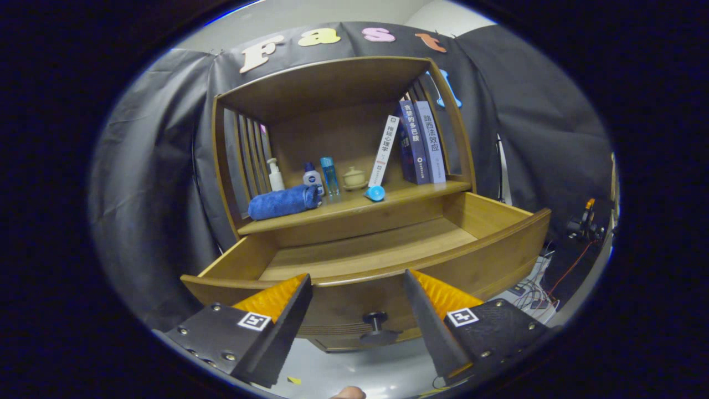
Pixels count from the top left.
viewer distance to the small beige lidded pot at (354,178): 55.5 cm.
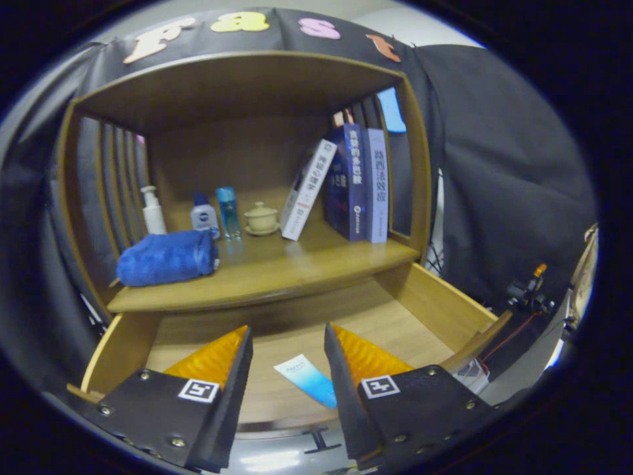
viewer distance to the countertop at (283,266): 33.0 cm.
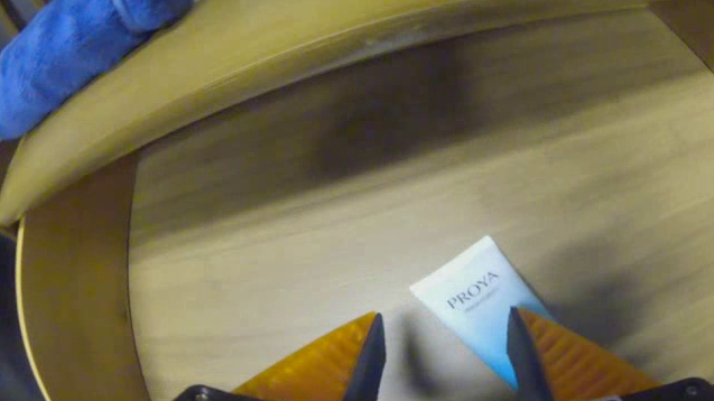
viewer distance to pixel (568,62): 20.0 cm.
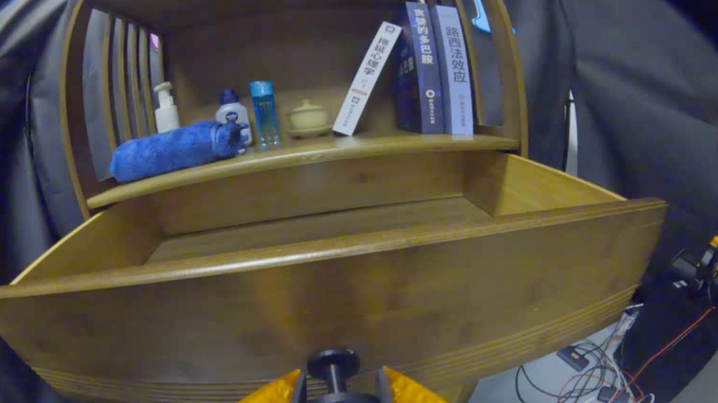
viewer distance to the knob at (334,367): 13.2 cm.
